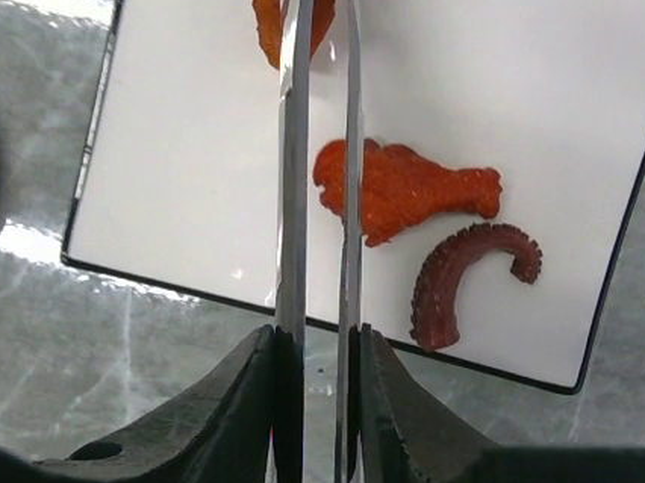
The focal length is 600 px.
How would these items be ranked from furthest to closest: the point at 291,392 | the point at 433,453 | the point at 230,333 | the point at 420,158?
the point at 230,333
the point at 420,158
the point at 291,392
the point at 433,453

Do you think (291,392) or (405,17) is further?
(405,17)

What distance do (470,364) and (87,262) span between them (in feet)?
0.513

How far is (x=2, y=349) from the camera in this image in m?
0.260

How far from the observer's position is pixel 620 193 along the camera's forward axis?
0.773 ft

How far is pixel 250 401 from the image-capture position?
108mm

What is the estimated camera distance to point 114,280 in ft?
0.840

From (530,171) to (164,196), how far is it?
145 mm

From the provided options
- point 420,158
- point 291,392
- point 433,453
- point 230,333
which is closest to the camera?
point 433,453

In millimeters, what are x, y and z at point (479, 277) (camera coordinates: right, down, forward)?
(64, 15, 239)

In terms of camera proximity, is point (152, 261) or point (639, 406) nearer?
point (152, 261)

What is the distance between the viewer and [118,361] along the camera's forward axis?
26.0 centimetres

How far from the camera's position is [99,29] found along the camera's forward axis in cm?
24.4

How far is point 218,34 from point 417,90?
0.079 m

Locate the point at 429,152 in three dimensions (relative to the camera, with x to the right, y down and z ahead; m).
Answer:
(0.042, -0.035, 0.237)

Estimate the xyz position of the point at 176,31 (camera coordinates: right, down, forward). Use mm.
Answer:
(-55, -79, 230)

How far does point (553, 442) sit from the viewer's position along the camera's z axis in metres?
0.264

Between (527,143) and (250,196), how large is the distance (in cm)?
11.2

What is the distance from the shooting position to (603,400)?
262 millimetres

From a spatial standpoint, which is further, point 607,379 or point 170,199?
point 607,379

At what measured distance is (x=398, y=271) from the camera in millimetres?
240

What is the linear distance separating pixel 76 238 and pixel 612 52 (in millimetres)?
219

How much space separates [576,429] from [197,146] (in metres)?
0.207
